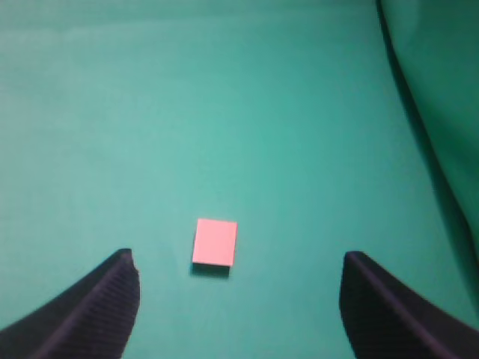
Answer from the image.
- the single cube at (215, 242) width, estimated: 2.9 centimetres
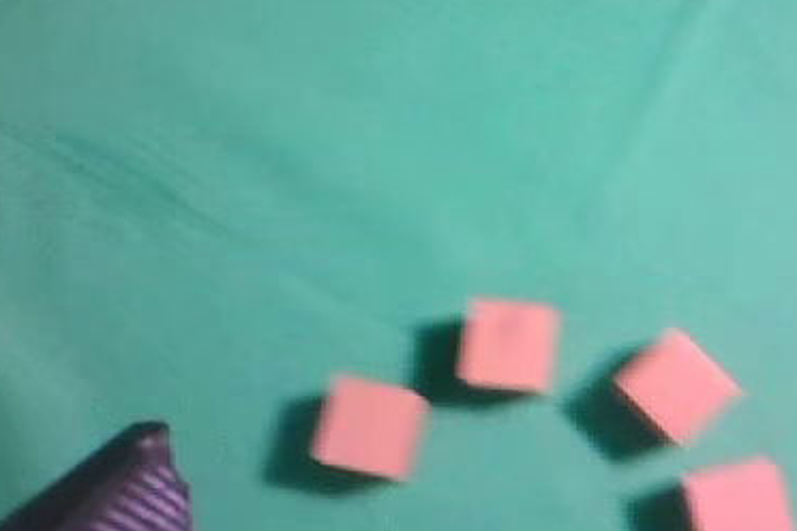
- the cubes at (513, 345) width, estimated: 3.3 centimetres
